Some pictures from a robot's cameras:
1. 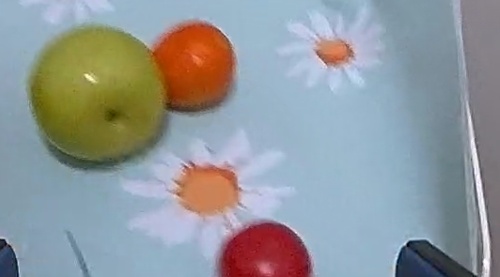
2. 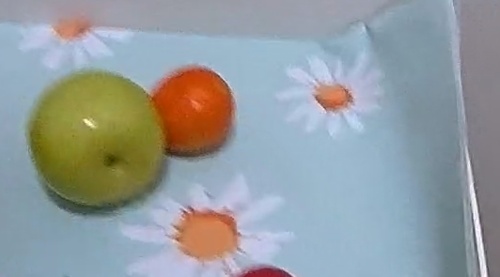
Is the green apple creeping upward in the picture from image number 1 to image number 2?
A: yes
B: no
B
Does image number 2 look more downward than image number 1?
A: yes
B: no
B
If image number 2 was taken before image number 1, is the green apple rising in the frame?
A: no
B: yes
B
